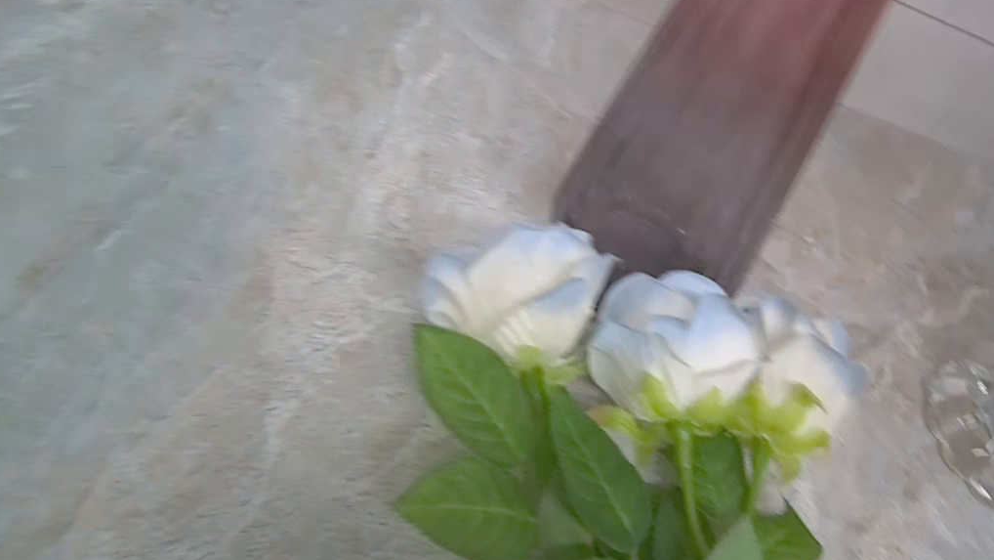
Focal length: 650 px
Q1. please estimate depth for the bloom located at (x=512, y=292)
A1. 24.3 cm.

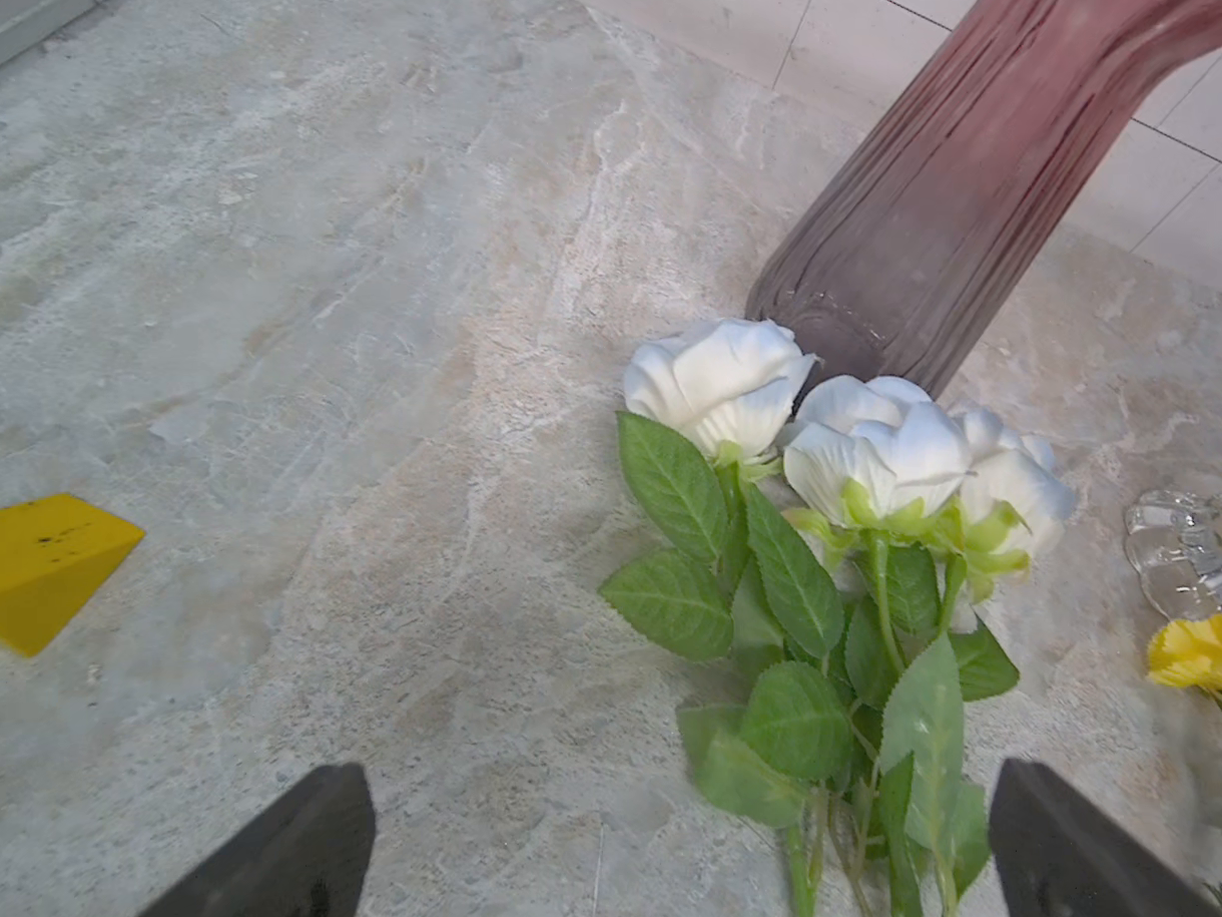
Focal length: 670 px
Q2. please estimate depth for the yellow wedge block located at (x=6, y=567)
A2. 17.2 cm.

